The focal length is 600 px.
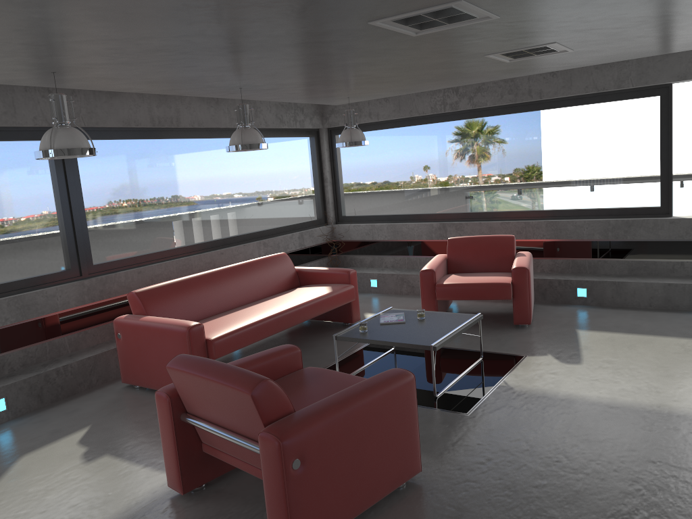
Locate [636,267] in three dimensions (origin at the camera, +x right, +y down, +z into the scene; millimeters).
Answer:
(3432, 100, 7069)

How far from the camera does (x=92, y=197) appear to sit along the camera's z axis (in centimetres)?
614

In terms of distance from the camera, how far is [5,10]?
257cm

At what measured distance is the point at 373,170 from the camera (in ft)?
29.6

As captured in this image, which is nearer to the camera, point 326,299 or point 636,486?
point 636,486

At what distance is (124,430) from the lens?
460cm

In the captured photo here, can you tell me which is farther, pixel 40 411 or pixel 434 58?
pixel 40 411

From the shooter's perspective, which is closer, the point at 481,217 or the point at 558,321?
the point at 558,321

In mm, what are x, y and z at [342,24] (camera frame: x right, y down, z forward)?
(-21, -1313, 3352)

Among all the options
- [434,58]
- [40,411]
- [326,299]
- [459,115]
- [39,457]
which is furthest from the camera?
[459,115]

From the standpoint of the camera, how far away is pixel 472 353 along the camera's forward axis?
571 cm

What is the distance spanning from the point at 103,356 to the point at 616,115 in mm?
6256

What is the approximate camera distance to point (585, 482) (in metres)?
3.36

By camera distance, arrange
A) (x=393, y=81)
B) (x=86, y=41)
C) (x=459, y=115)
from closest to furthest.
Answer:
1. (x=86, y=41)
2. (x=393, y=81)
3. (x=459, y=115)

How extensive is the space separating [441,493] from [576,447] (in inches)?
39.3

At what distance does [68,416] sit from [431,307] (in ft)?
12.3

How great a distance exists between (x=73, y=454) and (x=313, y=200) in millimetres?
5659

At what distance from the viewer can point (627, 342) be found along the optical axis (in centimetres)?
565

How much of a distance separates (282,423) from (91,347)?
3795mm

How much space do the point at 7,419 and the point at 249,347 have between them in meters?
2.38

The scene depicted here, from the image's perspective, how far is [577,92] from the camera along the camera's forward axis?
7091 millimetres

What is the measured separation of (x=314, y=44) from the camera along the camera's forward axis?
12.5ft

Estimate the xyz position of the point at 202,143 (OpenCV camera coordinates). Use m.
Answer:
(-1.76, -1.42, 7.36)
